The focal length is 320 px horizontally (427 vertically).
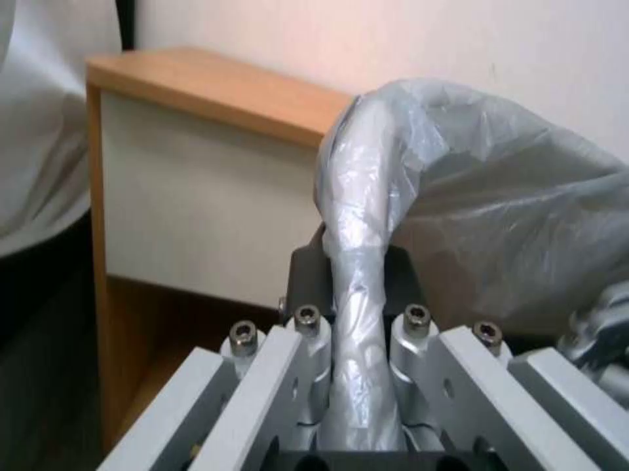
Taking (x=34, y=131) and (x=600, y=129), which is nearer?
(x=34, y=131)

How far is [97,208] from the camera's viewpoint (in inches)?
12.03

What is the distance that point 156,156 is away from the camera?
0.946 feet

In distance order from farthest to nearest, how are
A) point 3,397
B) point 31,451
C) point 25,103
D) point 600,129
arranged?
point 600,129
point 31,451
point 3,397
point 25,103

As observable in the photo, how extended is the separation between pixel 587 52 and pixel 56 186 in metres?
0.87

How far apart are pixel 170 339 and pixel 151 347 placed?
5.1 cm

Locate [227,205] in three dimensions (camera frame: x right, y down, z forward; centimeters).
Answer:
(-8.4, -2.2, 30.7)

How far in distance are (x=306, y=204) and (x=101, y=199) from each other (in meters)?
0.20

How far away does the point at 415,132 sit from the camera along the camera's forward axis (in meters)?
0.11

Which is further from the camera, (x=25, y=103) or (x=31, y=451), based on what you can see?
(x=31, y=451)

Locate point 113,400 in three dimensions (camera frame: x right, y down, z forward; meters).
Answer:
(-0.259, 0.159, 0.407)

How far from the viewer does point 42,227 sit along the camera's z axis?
12.11 inches

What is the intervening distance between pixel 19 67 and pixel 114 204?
108 mm

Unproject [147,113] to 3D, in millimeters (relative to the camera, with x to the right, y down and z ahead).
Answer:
(-144, -80, 274)

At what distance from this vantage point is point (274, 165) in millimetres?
295

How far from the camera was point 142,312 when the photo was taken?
0.46m

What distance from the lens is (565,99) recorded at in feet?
2.08

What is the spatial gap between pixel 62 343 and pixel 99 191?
1.082ft

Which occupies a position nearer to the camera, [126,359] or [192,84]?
[192,84]

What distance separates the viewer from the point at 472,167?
0.412 feet

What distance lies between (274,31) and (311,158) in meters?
0.34

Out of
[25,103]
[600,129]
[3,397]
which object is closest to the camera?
[25,103]

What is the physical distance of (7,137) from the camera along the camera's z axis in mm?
260
